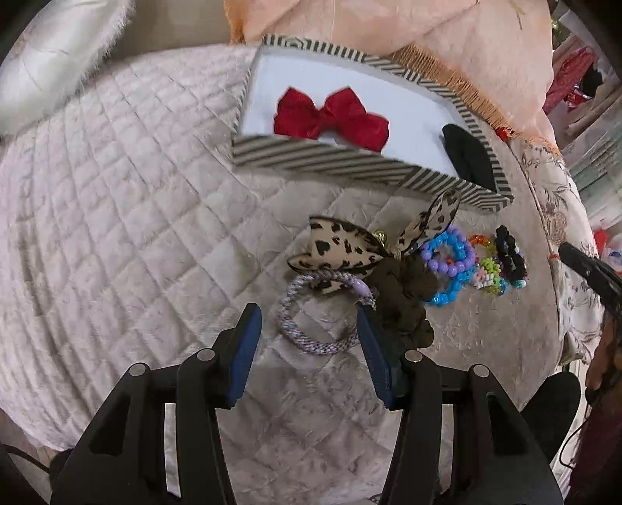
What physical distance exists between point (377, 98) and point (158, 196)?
282 millimetres

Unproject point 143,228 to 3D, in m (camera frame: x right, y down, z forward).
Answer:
(-0.118, -0.019, 0.143)

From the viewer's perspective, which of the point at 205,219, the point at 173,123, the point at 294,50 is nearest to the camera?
the point at 205,219

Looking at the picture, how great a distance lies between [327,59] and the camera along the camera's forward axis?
259mm

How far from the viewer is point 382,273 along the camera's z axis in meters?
0.144

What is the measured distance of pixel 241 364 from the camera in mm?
81

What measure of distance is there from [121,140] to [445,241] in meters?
0.326

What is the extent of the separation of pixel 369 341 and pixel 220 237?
0.116 meters

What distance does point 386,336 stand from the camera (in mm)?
88

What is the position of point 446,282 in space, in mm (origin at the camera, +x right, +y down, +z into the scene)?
(120, 24, 181)

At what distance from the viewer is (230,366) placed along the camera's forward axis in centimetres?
7.2

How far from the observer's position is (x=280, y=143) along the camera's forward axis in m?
0.156

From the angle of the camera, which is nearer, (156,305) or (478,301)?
(156,305)

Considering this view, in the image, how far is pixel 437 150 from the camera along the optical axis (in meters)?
0.253

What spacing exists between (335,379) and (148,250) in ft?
0.495

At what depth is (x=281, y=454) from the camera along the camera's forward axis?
0.366 feet

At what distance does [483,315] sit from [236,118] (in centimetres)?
27.6

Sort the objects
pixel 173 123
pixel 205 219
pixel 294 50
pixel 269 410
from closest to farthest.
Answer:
pixel 269 410 → pixel 205 219 → pixel 173 123 → pixel 294 50

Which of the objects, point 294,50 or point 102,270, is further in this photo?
point 294,50

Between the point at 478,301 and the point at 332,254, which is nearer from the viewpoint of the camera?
the point at 332,254

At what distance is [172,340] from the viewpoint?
4.82 inches

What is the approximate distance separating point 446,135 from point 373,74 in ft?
0.479

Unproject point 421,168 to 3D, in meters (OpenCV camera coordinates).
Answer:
(0.097, -0.073, 0.178)
